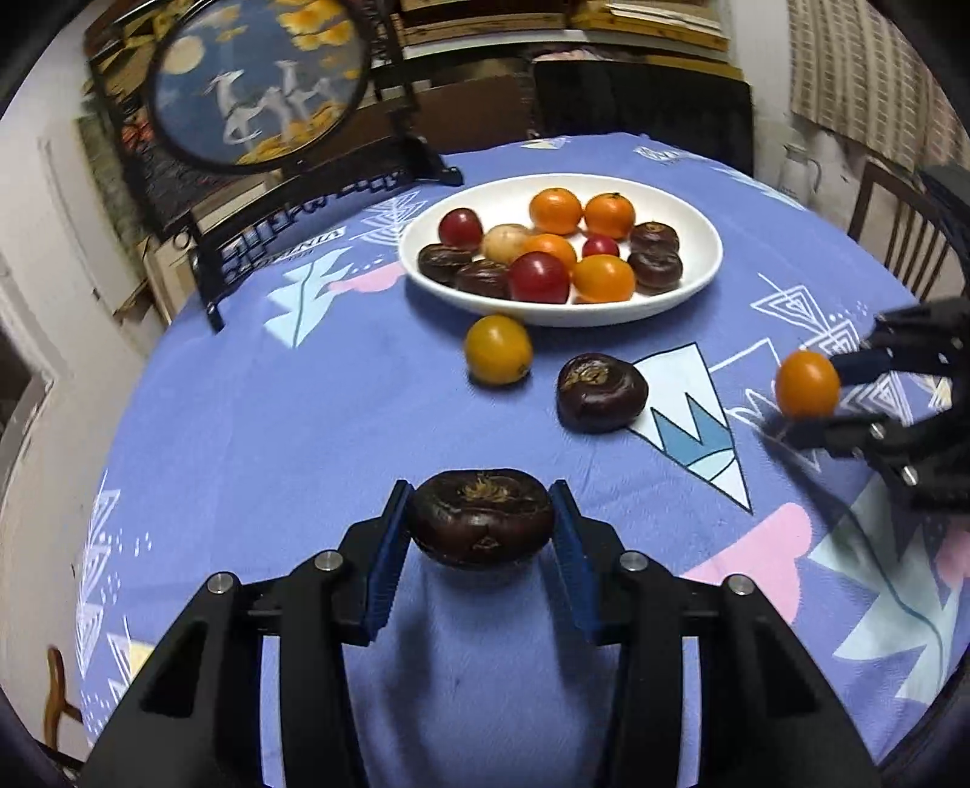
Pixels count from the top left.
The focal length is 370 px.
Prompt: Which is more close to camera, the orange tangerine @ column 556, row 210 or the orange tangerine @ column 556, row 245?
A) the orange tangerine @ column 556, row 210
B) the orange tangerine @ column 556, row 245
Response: B

